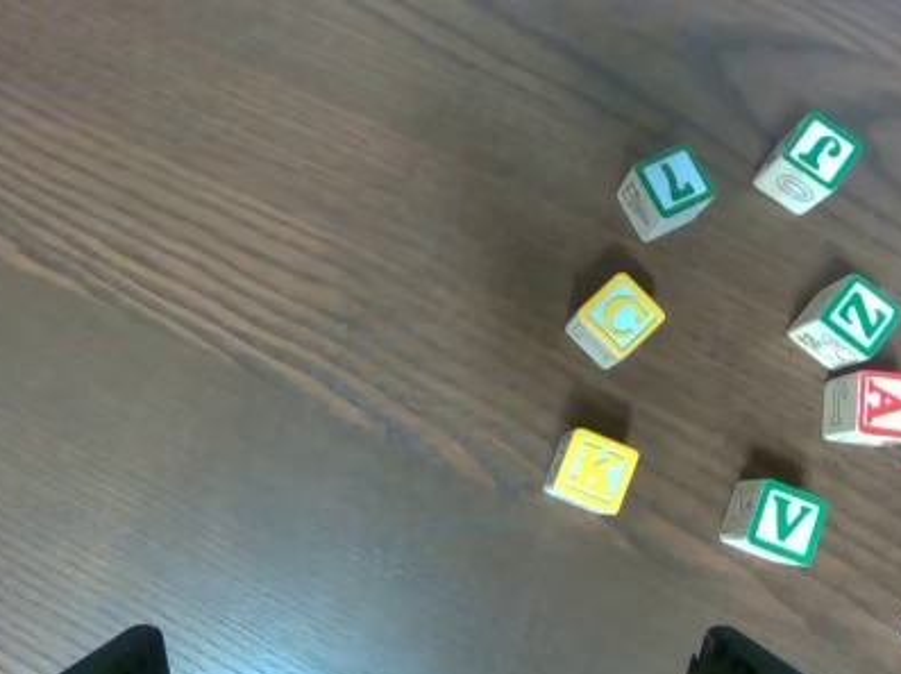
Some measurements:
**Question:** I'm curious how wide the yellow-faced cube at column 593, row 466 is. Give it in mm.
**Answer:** 33 millimeters.

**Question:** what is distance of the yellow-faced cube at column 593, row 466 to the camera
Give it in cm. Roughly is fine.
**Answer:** 32 centimeters.

